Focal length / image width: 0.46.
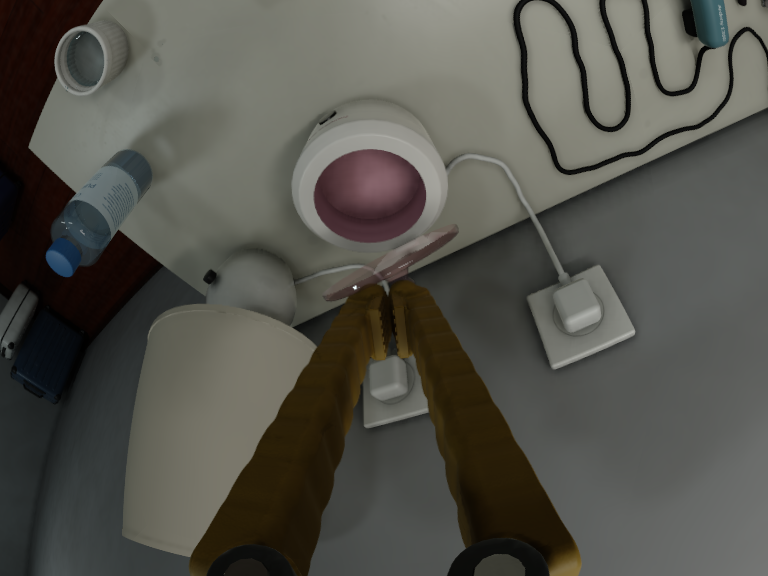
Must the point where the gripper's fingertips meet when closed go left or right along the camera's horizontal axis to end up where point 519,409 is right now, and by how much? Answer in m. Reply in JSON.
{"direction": "right", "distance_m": 0.115}

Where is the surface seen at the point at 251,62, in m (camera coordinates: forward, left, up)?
(0.251, 0.117, 0.199)

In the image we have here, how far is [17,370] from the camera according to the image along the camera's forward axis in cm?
133.5

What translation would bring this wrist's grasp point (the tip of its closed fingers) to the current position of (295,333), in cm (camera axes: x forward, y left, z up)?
(7.1, 8.3, -2.3)

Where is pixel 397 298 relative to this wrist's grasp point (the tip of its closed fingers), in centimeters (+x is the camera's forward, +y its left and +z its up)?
(-2.4, -0.4, 1.1)

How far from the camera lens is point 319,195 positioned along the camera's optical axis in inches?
11.76

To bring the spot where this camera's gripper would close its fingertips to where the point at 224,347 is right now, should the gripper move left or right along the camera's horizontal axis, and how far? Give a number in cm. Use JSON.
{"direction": "left", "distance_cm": 13.1}

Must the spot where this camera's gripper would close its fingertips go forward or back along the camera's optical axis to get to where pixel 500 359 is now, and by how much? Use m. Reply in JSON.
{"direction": "forward", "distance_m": 0.088}

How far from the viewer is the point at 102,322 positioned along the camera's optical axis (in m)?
1.877

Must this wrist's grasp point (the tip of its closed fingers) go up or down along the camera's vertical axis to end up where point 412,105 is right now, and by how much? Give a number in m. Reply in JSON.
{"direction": "up", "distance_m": 0.185}

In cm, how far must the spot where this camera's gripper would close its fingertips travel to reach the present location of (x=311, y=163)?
12.7

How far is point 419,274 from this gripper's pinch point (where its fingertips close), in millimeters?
224

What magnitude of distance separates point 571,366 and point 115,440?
3.716 ft

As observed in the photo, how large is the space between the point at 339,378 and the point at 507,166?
0.989ft

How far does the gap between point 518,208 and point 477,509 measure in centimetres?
37.6

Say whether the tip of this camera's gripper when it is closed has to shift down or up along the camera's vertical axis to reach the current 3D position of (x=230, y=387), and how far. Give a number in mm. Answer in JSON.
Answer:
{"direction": "down", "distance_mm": 58}

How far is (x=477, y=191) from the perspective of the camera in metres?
0.367

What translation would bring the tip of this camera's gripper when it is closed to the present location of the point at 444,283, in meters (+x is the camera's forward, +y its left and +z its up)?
(0.184, -0.069, 0.022)

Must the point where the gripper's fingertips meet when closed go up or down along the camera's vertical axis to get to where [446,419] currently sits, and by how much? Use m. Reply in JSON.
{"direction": "down", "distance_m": 0.023}

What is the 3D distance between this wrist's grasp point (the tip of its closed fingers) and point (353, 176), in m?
0.137
